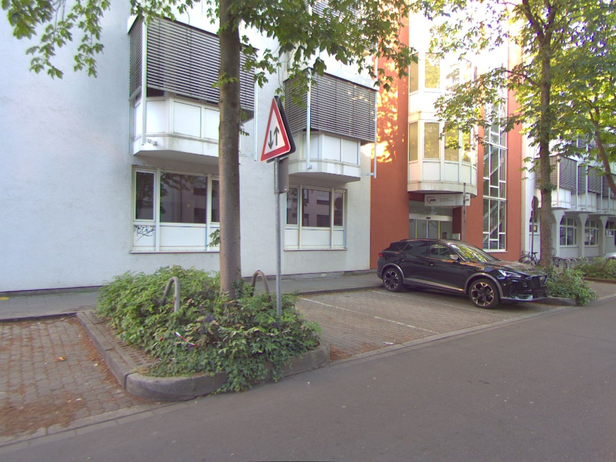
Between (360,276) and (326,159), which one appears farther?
(360,276)

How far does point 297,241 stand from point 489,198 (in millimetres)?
16895

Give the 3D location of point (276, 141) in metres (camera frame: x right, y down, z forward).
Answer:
(-0.39, -1.05, 4.61)

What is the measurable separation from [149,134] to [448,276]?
26.2 ft

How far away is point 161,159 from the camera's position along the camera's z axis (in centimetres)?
982

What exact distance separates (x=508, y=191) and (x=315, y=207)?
12.7 m

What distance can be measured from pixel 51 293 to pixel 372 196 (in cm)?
1121

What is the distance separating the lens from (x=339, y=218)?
13976 mm

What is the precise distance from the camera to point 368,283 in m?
11.3

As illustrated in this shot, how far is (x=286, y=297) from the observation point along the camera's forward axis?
9.07 meters

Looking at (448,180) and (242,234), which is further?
(448,180)

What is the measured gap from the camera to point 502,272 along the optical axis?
28.2 feet

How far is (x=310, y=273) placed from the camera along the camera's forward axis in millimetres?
12956

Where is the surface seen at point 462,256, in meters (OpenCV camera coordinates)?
(3.84, 0.62, 9.58)

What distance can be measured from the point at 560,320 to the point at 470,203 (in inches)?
525

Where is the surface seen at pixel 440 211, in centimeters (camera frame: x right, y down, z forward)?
(692, -98, 2007)

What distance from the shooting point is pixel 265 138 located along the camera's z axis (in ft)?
15.9

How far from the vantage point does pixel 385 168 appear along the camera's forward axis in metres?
15.8

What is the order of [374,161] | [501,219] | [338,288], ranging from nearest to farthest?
[338,288] < [374,161] < [501,219]

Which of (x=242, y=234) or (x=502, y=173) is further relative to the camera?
(x=502, y=173)

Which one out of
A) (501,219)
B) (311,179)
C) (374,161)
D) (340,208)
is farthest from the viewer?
(501,219)

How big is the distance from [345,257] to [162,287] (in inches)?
385

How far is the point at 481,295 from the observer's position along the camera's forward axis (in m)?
9.03
